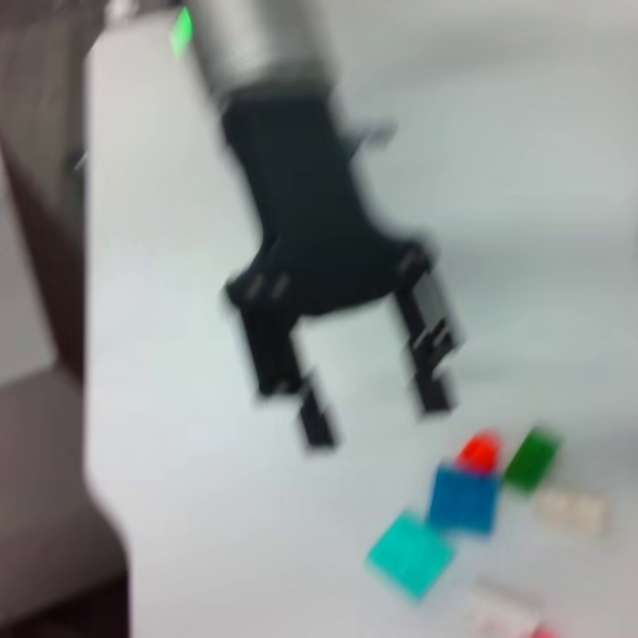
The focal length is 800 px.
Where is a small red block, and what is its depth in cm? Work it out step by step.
Position in the image: (479, 452)
Opposite edges: (462, 448), (499, 455)
Span in the image = √((499 − 462)² + (455 − 448)²) = 38 px
Physical span ≈ 1.8 cm
Depth = focal length × physical span ÷ span in the image = 800 × 1.8 ÷ 38 = 37.9 cm
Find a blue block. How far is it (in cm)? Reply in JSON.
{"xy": [464, 497], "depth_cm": 38.4}
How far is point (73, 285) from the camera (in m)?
0.962
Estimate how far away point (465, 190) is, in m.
0.501
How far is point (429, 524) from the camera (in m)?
0.381
